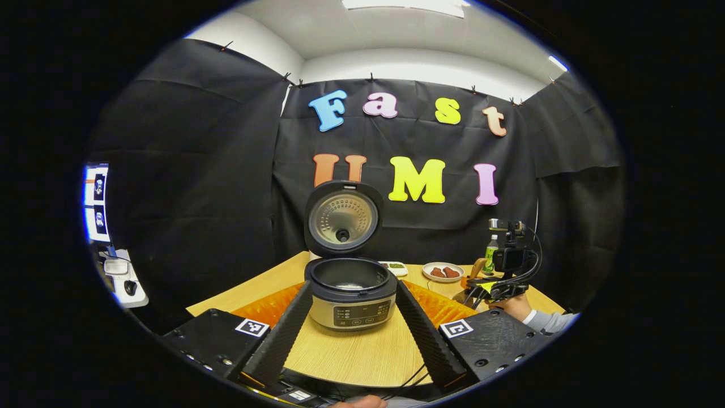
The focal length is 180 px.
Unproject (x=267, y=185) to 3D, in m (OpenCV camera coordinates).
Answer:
(-0.545, -0.140, 0.946)

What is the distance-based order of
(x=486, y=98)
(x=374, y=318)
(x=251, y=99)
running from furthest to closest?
(x=486, y=98) > (x=251, y=99) > (x=374, y=318)

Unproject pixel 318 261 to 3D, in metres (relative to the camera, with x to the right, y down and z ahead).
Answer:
(-0.116, 0.171, 0.461)

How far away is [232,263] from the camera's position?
729 mm

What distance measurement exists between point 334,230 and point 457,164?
0.834 metres

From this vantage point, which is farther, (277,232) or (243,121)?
(277,232)

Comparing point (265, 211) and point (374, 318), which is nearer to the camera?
point (374, 318)

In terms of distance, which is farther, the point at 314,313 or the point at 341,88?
the point at 341,88

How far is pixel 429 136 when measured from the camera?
3.026 ft

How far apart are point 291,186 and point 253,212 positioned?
0.280 m

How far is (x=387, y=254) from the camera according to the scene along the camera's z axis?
95.5 centimetres

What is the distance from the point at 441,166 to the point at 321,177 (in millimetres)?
681

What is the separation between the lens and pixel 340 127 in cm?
98.1

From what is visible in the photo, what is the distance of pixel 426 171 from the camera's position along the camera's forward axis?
0.937 metres

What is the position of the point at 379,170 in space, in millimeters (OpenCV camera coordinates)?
(98, -219, 967)

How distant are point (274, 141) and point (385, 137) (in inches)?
26.40

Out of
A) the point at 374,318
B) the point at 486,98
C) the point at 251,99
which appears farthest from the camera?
the point at 486,98

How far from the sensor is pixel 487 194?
870mm

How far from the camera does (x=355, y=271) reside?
47.7 centimetres

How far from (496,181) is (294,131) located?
50.70 inches

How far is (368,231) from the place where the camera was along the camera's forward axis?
504mm

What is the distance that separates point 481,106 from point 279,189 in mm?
1474

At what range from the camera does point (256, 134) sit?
0.821 meters
